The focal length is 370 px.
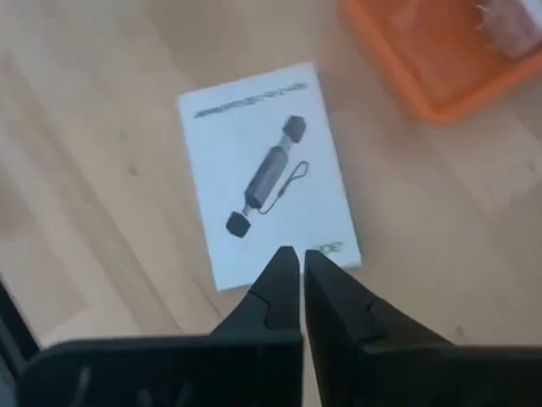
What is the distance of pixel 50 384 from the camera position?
0.036 m

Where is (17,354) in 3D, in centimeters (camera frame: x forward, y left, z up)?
(24.6, 17.1, -10.2)

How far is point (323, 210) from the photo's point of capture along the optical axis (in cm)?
20.1

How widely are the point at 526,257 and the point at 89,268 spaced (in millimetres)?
264

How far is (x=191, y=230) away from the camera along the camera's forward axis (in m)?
0.230

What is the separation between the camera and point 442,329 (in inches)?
8.07

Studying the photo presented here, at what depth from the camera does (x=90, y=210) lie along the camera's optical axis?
0.796 feet

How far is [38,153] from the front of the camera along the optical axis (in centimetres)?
25.0

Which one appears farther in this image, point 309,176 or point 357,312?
point 309,176

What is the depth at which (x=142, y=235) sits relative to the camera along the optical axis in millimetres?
236

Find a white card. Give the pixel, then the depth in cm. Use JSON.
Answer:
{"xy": [265, 172], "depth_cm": 20.6}

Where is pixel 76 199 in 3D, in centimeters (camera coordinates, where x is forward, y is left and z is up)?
(24.4, 13.0, 0.3)

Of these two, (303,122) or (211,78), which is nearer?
(303,122)

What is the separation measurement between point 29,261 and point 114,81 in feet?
0.443

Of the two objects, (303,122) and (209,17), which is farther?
(209,17)

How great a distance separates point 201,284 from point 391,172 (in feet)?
0.436

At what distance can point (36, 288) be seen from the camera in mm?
249

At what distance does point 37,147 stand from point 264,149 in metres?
0.162
